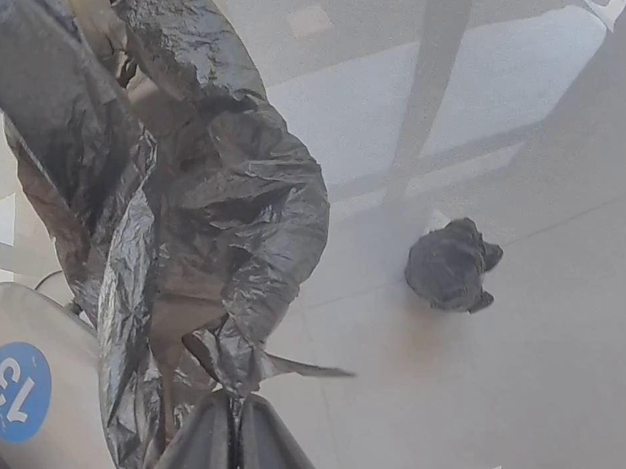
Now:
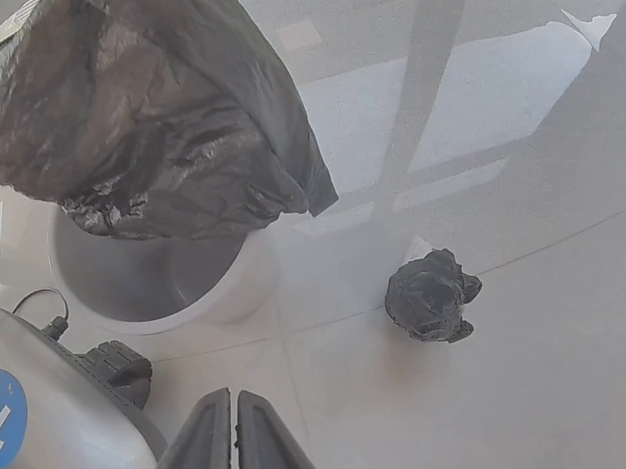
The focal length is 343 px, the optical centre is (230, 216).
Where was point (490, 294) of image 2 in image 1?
[510, 266]
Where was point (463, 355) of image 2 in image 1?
[483, 329]
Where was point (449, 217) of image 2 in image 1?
[464, 194]
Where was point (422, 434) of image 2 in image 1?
[441, 409]
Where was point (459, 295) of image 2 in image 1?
[480, 263]
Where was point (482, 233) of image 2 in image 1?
[497, 210]
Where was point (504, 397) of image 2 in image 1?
[521, 373]
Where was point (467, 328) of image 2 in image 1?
[488, 299]
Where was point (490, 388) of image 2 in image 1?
[507, 363]
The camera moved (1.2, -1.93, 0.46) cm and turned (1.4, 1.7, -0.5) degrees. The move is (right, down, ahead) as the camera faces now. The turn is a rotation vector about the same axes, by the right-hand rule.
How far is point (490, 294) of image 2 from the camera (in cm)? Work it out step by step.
In image 1: (510, 266)
Lens distortion: too large to triangulate
Depth ≈ 39.5 cm
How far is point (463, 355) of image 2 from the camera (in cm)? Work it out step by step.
In image 1: (483, 329)
Lens distortion: too large to triangulate
Depth ≈ 38.1 cm
